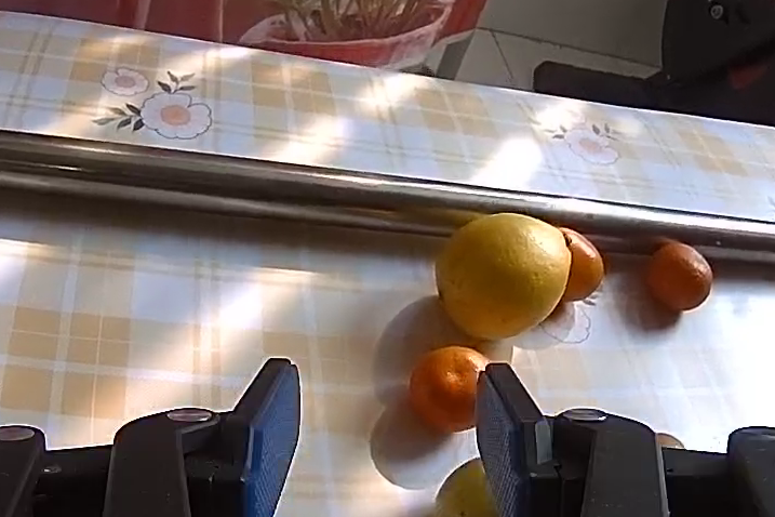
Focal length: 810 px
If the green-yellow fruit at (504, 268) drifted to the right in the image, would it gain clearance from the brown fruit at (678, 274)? no
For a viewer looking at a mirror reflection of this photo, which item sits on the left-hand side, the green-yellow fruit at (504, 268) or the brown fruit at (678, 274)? the brown fruit
